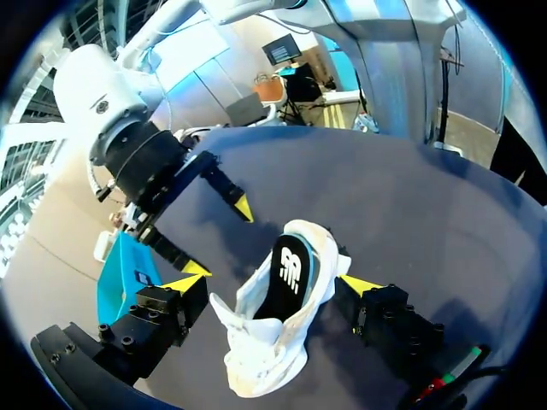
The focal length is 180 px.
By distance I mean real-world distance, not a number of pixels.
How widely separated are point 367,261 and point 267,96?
5.905 ft

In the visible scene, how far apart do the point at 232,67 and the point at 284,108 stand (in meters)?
0.806

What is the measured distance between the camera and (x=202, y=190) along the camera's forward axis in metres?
0.588

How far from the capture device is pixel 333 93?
6.603 feet

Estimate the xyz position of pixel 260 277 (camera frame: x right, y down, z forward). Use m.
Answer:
(-0.015, 0.087, 0.221)

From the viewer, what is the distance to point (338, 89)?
202.3 cm

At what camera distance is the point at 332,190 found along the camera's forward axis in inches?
13.62

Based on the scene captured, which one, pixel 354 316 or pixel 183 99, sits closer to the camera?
pixel 354 316

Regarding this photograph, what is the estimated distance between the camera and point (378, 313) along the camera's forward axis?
5.5 centimetres

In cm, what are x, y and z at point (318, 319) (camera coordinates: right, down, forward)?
(7.0, 16.5, 23.0)

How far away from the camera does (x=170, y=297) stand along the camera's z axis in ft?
0.217

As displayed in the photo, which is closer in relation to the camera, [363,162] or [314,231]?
[314,231]

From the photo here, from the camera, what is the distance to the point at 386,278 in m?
0.214

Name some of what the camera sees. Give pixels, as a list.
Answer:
- shoe [278,317]

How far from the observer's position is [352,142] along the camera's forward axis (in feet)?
1.271

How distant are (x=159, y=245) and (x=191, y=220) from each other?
0.369m

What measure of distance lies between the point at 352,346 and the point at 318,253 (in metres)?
0.158

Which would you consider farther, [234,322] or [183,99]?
[183,99]
